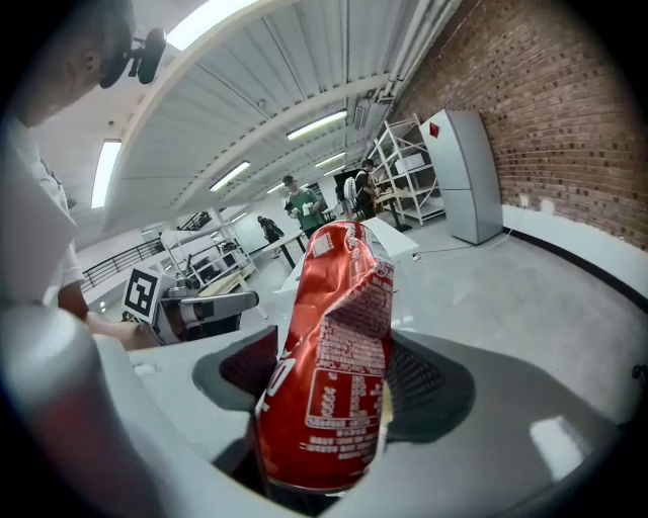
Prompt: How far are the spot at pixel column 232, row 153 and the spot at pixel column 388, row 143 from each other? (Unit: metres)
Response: 3.15 metres.

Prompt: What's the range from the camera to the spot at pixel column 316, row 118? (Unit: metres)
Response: 2.56 metres.

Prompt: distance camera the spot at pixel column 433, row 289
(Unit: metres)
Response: 1.18 metres.

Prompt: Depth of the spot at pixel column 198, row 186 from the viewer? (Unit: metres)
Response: 2.55 metres.

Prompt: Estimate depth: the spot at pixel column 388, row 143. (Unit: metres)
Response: 2.74 metres.

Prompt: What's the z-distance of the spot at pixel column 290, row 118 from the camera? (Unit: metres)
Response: 2.00 metres.

